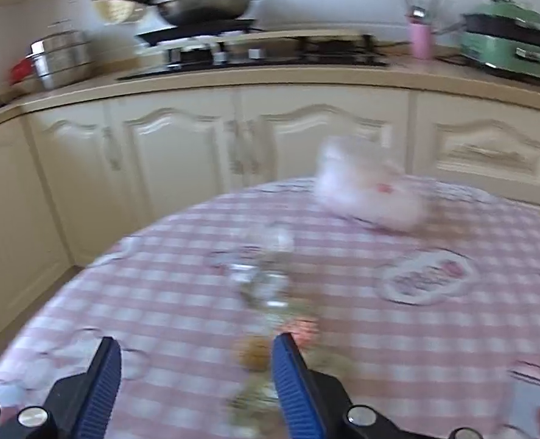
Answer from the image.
[INFO] camera-to-spot at x=257, y=137 distance (centimeters): 89.8
[INFO] farther target (the spot at x=77, y=231, the spot at x=495, y=321): spot at x=77, y=231
[INFO] the spot at x=102, y=49 distance from viewpoint (centimeters): 147.6
[INFO] estimated depth of the spot at x=283, y=220 (centimeters): 36.2
[INFO] the spot at x=63, y=197 z-depth (centimeters): 122.1
[INFO] depth to the spot at x=305, y=158 (centimeters): 89.0
[INFO] the spot at x=77, y=231 to the spot at x=283, y=220 straight line (centimeters): 118.9
